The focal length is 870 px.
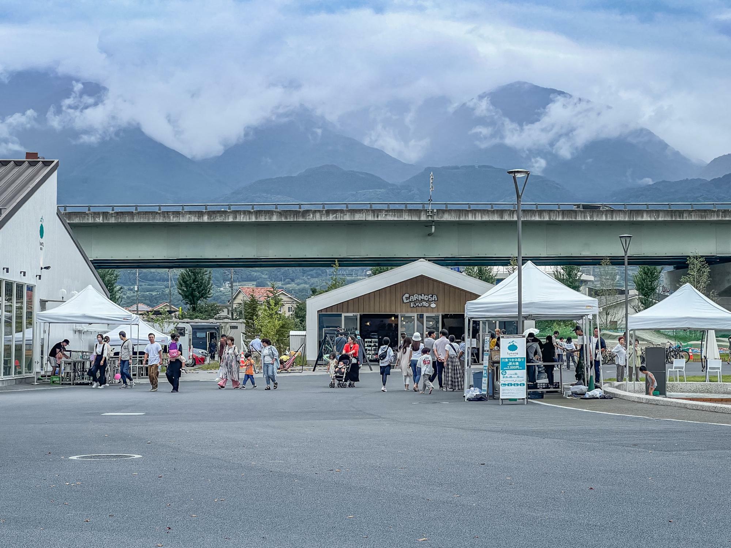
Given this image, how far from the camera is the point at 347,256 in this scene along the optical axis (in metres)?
46.6

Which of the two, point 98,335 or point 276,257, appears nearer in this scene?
point 98,335

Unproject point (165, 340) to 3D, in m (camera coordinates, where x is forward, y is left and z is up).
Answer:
(35.75, 8.26, -2.75)

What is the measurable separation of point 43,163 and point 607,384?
70.2ft

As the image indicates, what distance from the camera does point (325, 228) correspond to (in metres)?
46.8

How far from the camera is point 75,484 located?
27.7 ft

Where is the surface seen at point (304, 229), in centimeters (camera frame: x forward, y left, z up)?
(4675, 331, 238)

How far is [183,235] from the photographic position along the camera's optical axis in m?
46.4

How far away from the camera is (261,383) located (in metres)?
30.6

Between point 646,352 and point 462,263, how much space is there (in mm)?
32286

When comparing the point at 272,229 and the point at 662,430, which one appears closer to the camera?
the point at 662,430

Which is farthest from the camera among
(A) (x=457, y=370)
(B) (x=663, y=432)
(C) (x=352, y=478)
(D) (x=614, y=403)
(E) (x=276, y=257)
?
(E) (x=276, y=257)

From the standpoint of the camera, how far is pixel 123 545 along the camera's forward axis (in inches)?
240

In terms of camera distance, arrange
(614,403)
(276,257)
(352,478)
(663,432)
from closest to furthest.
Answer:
(352,478), (663,432), (614,403), (276,257)

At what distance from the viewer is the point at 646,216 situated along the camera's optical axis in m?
46.3

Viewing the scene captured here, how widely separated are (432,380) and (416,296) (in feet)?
70.2

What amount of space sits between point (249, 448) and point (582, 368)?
14.6 meters

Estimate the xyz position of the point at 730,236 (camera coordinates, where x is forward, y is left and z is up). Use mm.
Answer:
(46906, -19769, 2010)

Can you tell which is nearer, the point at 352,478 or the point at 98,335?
the point at 352,478

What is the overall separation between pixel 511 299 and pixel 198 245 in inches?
1094

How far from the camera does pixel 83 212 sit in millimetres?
45312

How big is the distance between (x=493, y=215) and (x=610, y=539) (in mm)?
40872

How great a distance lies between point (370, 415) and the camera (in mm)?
16688
